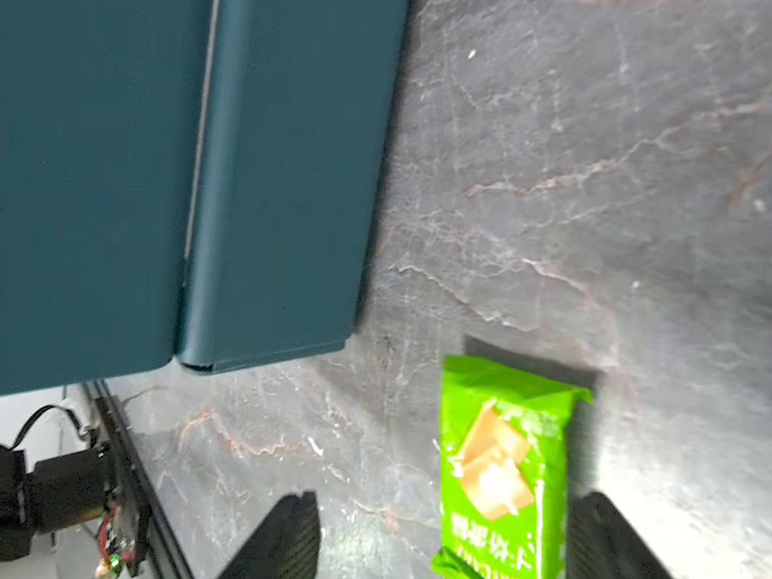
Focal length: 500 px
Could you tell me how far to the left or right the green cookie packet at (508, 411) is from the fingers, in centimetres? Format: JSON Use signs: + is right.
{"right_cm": 1.9}
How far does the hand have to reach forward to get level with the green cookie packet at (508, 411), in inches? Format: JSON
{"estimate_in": 1.9}
